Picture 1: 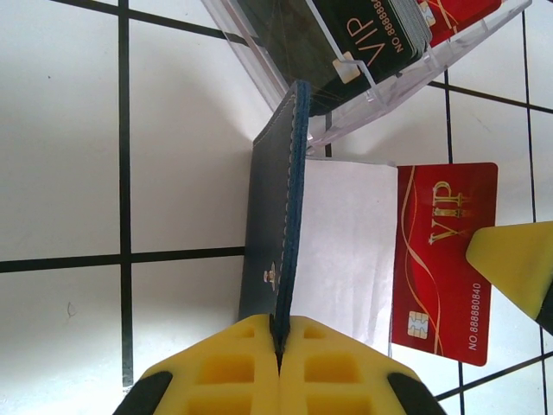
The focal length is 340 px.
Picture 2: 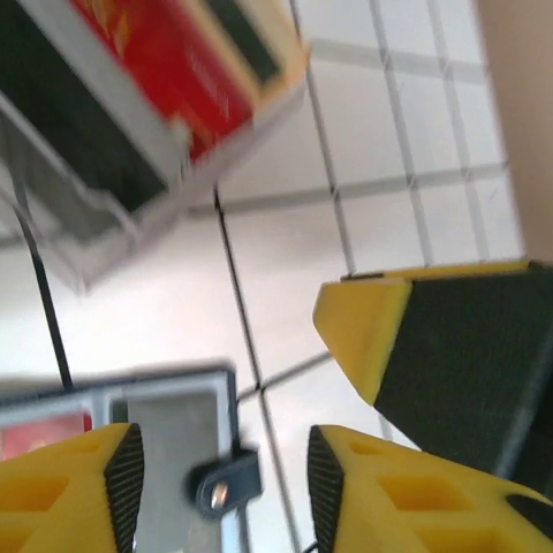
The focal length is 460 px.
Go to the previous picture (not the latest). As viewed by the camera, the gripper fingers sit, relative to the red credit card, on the left.
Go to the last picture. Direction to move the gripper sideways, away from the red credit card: right.
